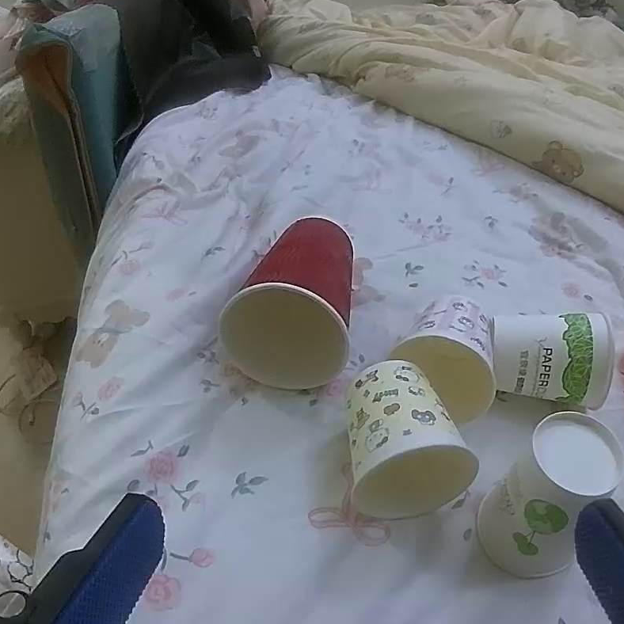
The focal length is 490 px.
> Suppose the picture is rotated 270 degrees clockwise. Is the yellow cartoon cup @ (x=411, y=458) then in the bottom or top half?
top
> Would the yellow cartoon cup appear on the right or left if this photo were shown unmirrored?
right
